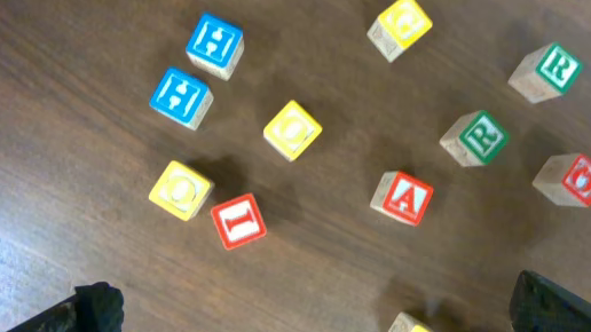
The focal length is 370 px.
**Question:** what is distance of the spot at pixel (203, 72) to the camera
**Answer:** 11.3 in

**Question:** From this vantage point, how far off is the spot at pixel (337, 61)?
**Answer:** 11.7 in

**Question:** Does the spot at pixel (250, 116) lie beyond 7.1 in of the camera?
**Answer:** Yes

